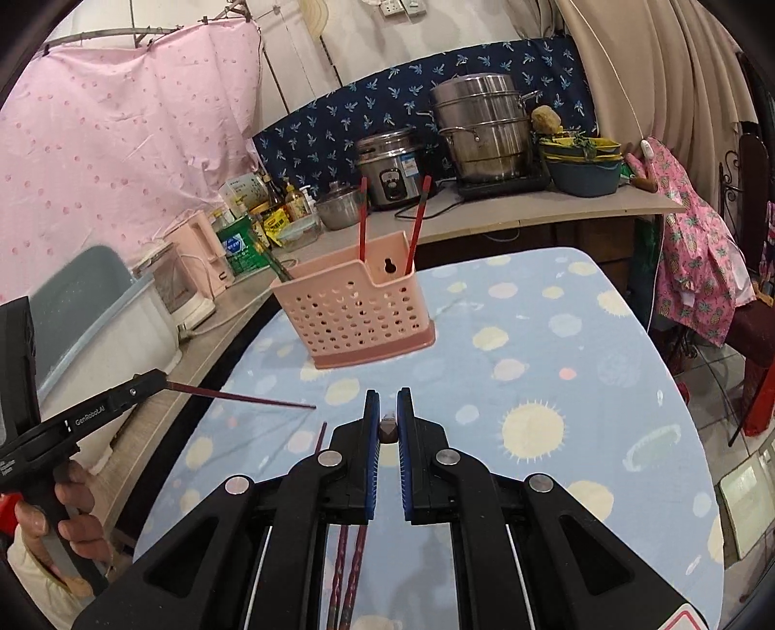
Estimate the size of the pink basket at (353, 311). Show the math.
Physical size ≈ 15.8 cm
Edge pixels: (335, 252), (370, 361)
Apparent size = √((370 − 335)² + (361 − 252)²) = 114 px
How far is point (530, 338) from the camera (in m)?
0.343
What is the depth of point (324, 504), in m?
0.062
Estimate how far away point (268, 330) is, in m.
0.607
